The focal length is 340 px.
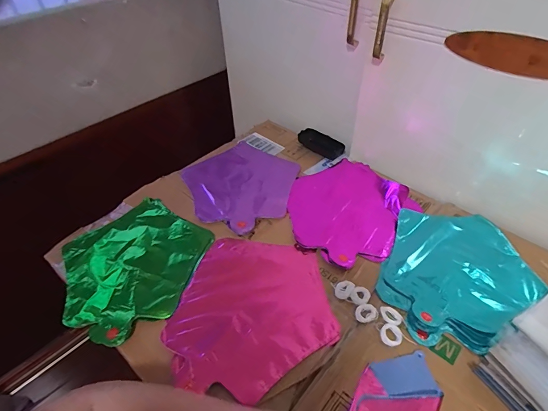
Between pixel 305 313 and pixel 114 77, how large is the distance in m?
0.917

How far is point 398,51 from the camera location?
60.1 cm

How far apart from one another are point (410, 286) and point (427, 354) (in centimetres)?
10.2

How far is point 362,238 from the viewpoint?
0.594m

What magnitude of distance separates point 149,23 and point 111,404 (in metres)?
1.064

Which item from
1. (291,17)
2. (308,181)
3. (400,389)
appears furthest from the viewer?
(291,17)

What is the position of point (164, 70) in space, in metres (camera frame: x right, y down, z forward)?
(-0.386, -0.475, 1.209)

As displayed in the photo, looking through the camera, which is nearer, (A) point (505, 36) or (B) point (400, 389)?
(B) point (400, 389)

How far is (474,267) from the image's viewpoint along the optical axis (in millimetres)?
545

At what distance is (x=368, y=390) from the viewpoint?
427 millimetres

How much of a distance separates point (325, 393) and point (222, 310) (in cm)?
17.8

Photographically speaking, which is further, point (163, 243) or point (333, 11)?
point (333, 11)

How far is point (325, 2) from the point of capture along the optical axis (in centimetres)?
128.3

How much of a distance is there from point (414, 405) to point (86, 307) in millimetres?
464

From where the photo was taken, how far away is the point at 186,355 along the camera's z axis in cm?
45.9

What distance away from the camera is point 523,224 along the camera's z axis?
61.8 centimetres

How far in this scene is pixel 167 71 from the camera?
1.223m

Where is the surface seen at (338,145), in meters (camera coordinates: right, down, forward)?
(0.147, -0.137, 0.781)

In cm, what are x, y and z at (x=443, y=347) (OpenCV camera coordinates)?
(23.0, 19.2, 46.4)

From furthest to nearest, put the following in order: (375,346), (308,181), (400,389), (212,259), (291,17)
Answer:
(291,17)
(308,181)
(212,259)
(375,346)
(400,389)

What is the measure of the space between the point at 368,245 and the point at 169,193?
0.415m

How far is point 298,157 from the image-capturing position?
790 mm

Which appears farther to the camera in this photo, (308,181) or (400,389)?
(308,181)
